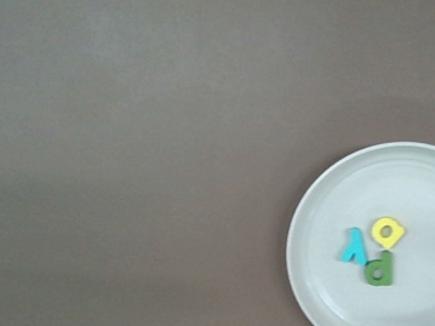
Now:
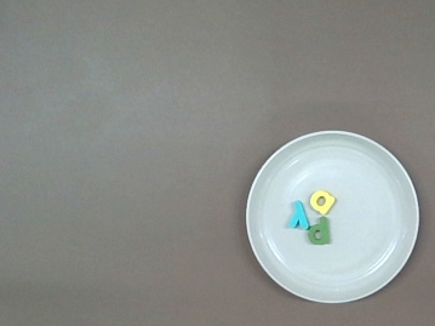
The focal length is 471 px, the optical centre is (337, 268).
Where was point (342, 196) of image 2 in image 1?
[414, 227]
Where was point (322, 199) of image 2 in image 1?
[388, 229]
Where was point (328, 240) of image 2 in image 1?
[390, 281]
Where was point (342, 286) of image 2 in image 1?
out of view
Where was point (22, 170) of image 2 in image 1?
[8, 160]
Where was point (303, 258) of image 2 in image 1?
[355, 301]
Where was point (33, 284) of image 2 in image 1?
[20, 299]
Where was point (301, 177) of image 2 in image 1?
[362, 197]
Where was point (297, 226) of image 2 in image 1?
[351, 259]
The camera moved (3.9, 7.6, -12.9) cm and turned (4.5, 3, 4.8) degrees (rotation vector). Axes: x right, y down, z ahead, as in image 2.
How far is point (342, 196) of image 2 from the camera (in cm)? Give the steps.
Match in image 1: (414, 227)
Lens distortion: small
Corrected for the turn = (414, 227) rotated by (-4.5, -3, -4.8) degrees = (387, 259)
Parallax in y = 259 − 196 = 63 px
Pixels from centre = 259 − 268 = -9 px
Depth = (focal length × move down − pixels from centre × move ahead) ÷ parallax = (471 × 7.6 − (-9) × (-12.9)) ÷ 63 = (3579.6 − 116.1) ÷ 63 = 3463.5 ÷ 63 = 55.0 cm
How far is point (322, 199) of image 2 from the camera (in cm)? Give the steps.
Match in image 1: (388, 229)
Lens distortion: small
Corrected for the turn = (388, 229) rotated by (-4.5, -3, -4.8) degrees = (361, 263)
Parallax in y = 263 − 199 = 64 px
Pixels from centre = 263 − 268 = -5 px
Depth = (focal length × move down − pixels from centre × move ahead) ÷ parallax = (471 × 7.6 − (-5) × (-12.9)) ÷ 64 = (3579.6 − 64.5) ÷ 64 = 3515.1 ÷ 64 = 54.9 cm
